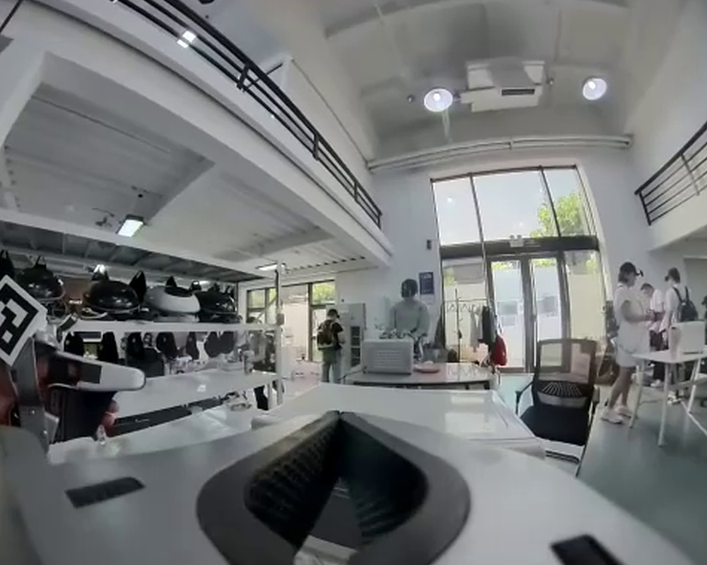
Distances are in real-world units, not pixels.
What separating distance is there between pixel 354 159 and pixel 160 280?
4263mm

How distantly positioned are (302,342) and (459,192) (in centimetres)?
534.2

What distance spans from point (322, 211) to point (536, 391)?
2656 mm

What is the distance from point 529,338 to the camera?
12.155ft

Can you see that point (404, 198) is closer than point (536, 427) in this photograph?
No

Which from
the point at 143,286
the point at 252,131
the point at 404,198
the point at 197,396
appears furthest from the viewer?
the point at 404,198

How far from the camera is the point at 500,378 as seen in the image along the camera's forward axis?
3.641 metres

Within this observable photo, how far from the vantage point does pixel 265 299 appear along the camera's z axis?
227.12 inches

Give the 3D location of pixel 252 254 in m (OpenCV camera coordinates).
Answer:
(-1.890, -0.543, 4.000)

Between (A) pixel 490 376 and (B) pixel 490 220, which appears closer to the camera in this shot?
(A) pixel 490 376

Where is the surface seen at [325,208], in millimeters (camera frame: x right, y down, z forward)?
(-319, -852, 2541)

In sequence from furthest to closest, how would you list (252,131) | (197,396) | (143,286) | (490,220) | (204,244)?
(490,220), (204,244), (252,131), (143,286), (197,396)

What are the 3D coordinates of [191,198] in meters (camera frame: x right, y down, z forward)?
(-1.871, -1.027, 2.221)

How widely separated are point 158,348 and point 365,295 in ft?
13.366

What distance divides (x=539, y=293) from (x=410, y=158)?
12.810ft

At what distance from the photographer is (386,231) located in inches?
200.44

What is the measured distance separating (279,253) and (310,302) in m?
2.241

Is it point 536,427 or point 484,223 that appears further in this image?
point 484,223

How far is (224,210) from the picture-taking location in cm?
265.1

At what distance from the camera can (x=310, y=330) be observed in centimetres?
582.4

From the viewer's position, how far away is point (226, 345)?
1879 millimetres

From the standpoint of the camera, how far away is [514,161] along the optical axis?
159.64 inches

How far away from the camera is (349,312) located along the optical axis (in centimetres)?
479.5
